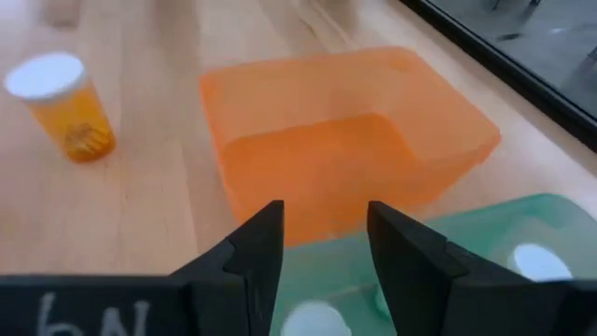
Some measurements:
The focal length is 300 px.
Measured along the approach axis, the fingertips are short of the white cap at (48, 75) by 0.10 meters.
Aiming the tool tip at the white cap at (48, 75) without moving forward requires 0.17 meters left and 0.04 meters up.
